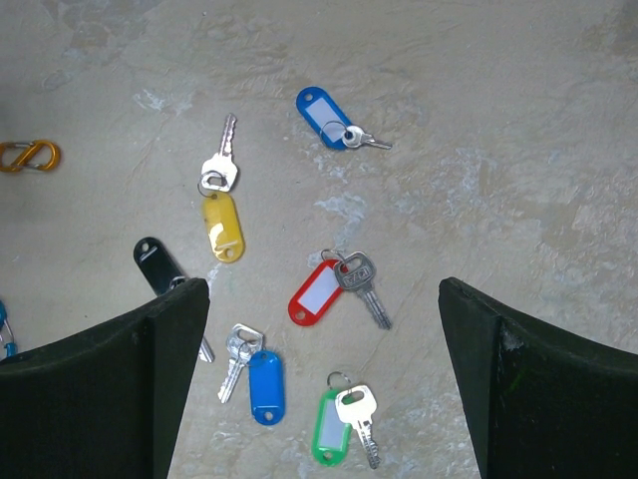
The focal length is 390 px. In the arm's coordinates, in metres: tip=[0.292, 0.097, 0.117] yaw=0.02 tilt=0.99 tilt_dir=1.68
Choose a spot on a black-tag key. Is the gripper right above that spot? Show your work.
Black-tag key: pixel (157, 263)
Where the gripper would land: (346, 284)
Gap right in the image ≈ -0.129 m
Gap up in the image ≈ 0.015 m
Image right, in the arm's axes = (cos(yaw), sin(yaw)) = (cos(0.02), sin(0.02)) = (1.000, 0.020)
Image up, in the arm's axes = (-sin(yaw), cos(yaw)) = (-0.020, 1.000)
Move = gap right × image right + gap up × image up = -0.129 × (1.000, 0.020) + 0.015 × (-0.020, 1.000) = (-0.129, 0.012) m
New position = tip + move = (0.292, 0.097) + (-0.129, 0.012) = (0.163, 0.109) m
Distance to move = √((-0.129)² + 0.012²) = 0.130 m
Lined up (within 0.02 m)? 0.130 ≥ 0.02, so no
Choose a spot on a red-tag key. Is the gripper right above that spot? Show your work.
Red-tag key: pixel (318, 293)
Where the gripper would land: (346, 284)
Gap right in the image ≈ -0.018 m
Gap up in the image ≈ -0.006 m
Image right, in the arm's axes = (cos(yaw), sin(yaw)) = (cos(0.02), sin(0.02)) = (1.000, 0.020)
Image up, in the arm's axes = (-sin(yaw), cos(yaw)) = (-0.020, 1.000)
Move = gap right × image right + gap up × image up = -0.018 × (1.000, 0.020) + (-0.006) × (-0.020, 1.000) = (-0.018, -0.006) m
New position = tip + move = (0.292, 0.097) + (-0.018, -0.006) = (0.274, 0.091) m
Distance to move = √((-0.018)² + (-0.006)²) = 0.019 m
Lined up (within 0.02 m)? 0.019 < 0.02, so yes
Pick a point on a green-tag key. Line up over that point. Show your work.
Green-tag key: pixel (330, 426)
Where the gripper would land: (346, 284)
Gap right in the image ≈ -0.011 m
Gap up in the image ≈ -0.090 m
Image right, in the arm's axes = (cos(yaw), sin(yaw)) = (cos(0.02), sin(0.02)) = (1.000, 0.020)
Image up, in the arm's axes = (-sin(yaw), cos(yaw)) = (-0.020, 1.000)
Move = gap right × image right + gap up × image up = -0.011 × (1.000, 0.020) + (-0.090) × (-0.020, 1.000) = (-0.009, -0.090) m
New position = tip + move = (0.292, 0.097) + (-0.009, -0.090) = (0.283, 0.007) m
Distance to move = √((-0.009)² + (-0.090)²) = 0.090 m
Lined up to begin with (within 0.02 m)? 0.090 ≥ 0.02, so no
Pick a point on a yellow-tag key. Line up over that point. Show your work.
Yellow-tag key: pixel (222, 223)
Where the gripper would land: (346, 284)
Gap right in the image ≈ -0.082 m
Gap up in the image ≈ 0.042 m
Image right, in the arm's axes = (cos(yaw), sin(yaw)) = (cos(0.02), sin(0.02)) = (1.000, 0.020)
Image up, in the arm's axes = (-sin(yaw), cos(yaw)) = (-0.020, 1.000)
Move = gap right × image right + gap up × image up = -0.082 × (1.000, 0.020) + 0.042 × (-0.020, 1.000) = (-0.083, 0.040) m
New position = tip + move = (0.292, 0.097) + (-0.083, 0.040) = (0.209, 0.137) m
Distance to move = √((-0.083)² + 0.040²) = 0.092 m
Lined up to begin with (within 0.02 m)? 0.092 ≥ 0.02, so no
